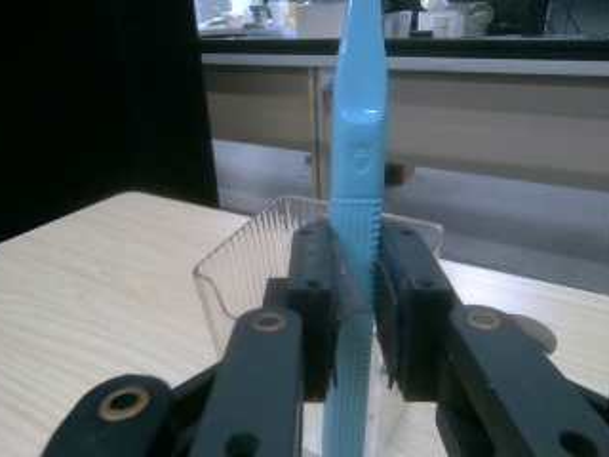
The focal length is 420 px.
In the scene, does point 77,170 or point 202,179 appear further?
point 202,179

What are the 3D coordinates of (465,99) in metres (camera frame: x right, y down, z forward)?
(0.526, -0.421, 1.336)

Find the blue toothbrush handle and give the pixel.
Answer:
(360, 160)

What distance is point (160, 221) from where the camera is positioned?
51.9cm

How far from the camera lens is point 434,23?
1.63 meters

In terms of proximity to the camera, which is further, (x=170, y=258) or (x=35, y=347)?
(x=170, y=258)

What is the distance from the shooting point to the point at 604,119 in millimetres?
1197

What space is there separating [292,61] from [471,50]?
0.65 m

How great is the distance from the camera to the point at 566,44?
0.87 metres

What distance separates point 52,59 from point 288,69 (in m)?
0.77

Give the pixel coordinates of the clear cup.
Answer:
[246,277]

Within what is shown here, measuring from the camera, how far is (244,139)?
1.80 meters

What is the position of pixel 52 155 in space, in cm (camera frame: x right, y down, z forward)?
(-68.5, -19.9, 113.5)

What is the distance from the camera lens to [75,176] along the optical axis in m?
1.20

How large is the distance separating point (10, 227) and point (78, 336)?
0.93 m

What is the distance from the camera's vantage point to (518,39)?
0.91 m

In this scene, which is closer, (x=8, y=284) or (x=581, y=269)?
(x=8, y=284)

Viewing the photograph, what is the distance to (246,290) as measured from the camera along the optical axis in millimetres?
263

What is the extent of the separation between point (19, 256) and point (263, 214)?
1.150 feet
